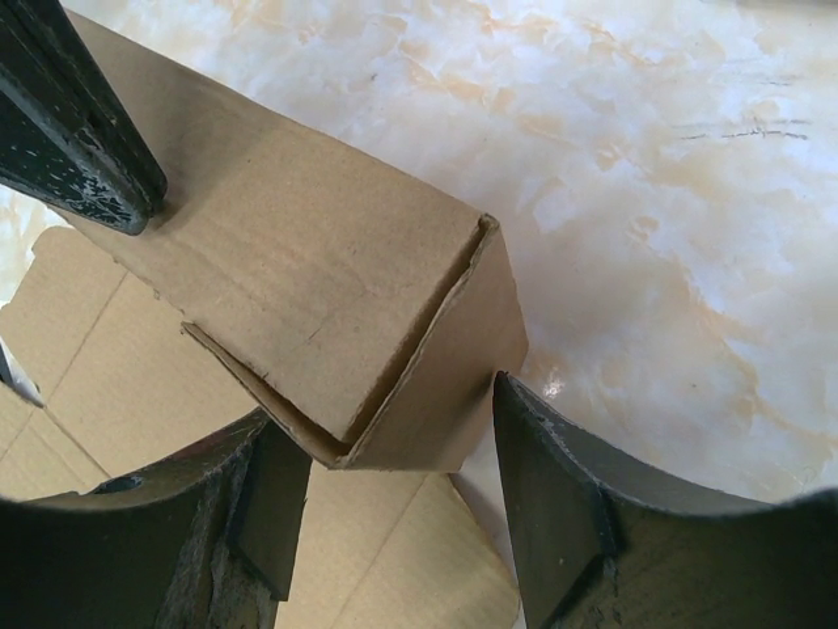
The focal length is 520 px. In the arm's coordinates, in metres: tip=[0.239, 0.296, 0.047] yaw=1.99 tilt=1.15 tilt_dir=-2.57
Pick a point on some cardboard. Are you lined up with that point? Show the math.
Cardboard: pixel (350, 291)
Where the gripper would land, going straight down: (406, 388)
Error right in the picture ≈ 0.008 m, after correcting for the viewing angle (in raw pixels, the point is left of the landing spot)
Error up in the picture ≈ 0.012 m
Picture right, in the arm's axes = (cos(yaw), sin(yaw)) = (cos(1.99), sin(1.99)) = (-0.407, 0.913)
Picture up, in the arm's axes = (-sin(yaw), cos(yaw)) = (-0.913, -0.407)
Move = error right × picture right + error up × picture up = 0.008 × (-0.407, 0.913) + 0.012 × (-0.913, -0.407) = (-0.014, 0.002) m
Goal = tip + move = (0.239, 0.296) + (-0.014, 0.002) = (0.225, 0.298) m
Length of the move = √((-0.014)² + 0.002²) = 0.014 m
Lined up (within 0.02 m)? 0.014 < 0.02, so yes
